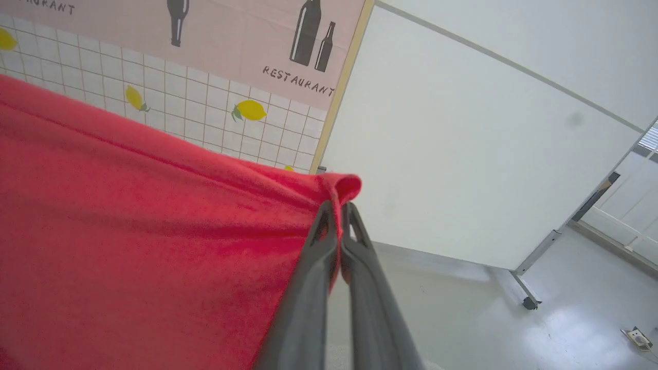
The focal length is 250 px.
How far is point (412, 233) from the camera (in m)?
1.09
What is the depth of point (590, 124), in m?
0.87
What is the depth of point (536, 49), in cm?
74.7
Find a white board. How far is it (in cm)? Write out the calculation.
Pixel: (480, 153)
Edge pixels: (425, 251), (509, 66)
Size in pixels = √((509 - 425)² + (251 - 66)²) = 203 px
True size ≈ 77.5 cm
Depth = focal length × true size / size in pixels = 250 × 77.5 / 203 = 95.4 cm
